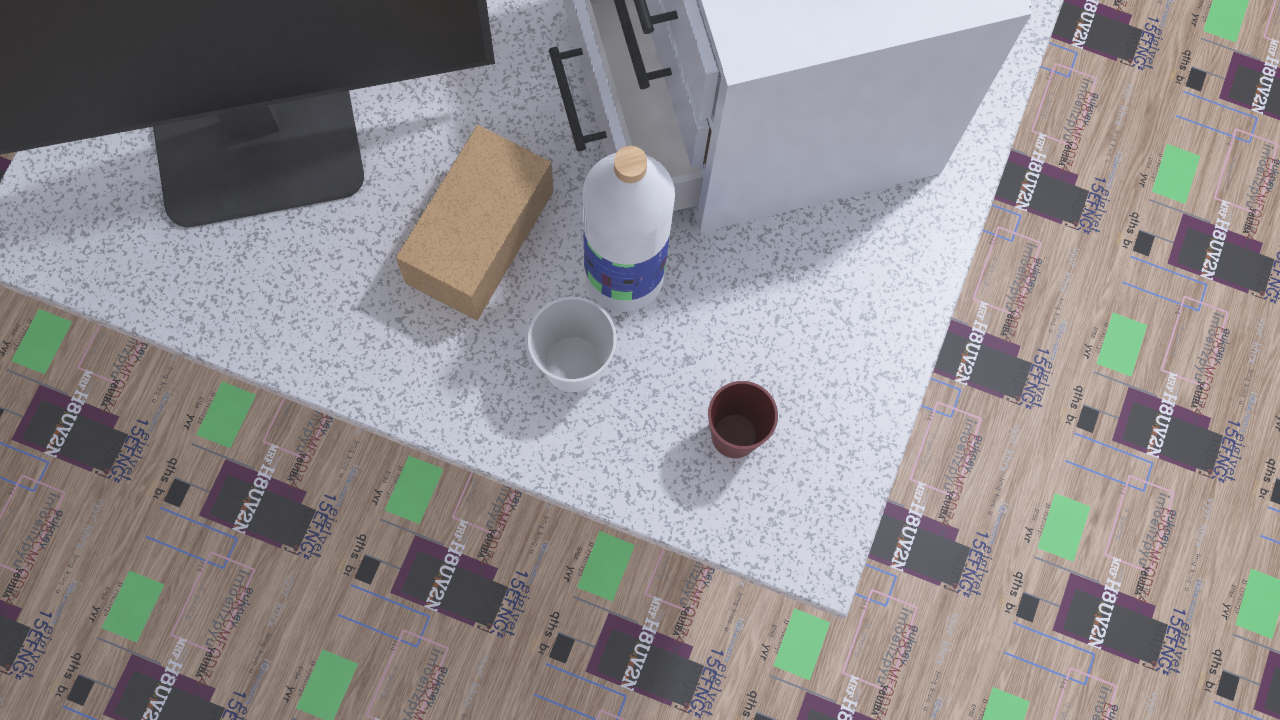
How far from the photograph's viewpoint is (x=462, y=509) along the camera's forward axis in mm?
2436

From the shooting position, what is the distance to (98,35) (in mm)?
1393

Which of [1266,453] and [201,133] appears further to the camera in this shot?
[1266,453]

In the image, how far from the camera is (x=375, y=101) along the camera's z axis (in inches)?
66.99

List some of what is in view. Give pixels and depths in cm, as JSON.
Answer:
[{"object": "bottle", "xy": [626, 228], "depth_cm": 141.1}]

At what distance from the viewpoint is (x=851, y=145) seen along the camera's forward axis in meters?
1.538

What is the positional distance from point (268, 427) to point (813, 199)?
1.168 metres

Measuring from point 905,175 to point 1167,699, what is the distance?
1.166m

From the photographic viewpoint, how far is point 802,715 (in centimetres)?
236.3

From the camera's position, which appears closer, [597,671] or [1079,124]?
[597,671]

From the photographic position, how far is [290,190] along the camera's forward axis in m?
1.659

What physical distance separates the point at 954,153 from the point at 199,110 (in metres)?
0.829

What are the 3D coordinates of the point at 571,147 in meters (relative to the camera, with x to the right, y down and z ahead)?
(-0.077, -0.239, 1.693)

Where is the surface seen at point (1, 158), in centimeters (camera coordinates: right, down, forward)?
(-109.5, -34.6, 257.8)

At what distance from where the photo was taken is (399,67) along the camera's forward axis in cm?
157.6

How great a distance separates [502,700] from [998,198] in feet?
3.925

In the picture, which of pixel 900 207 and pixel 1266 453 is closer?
pixel 900 207

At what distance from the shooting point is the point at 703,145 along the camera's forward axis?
4.911 ft
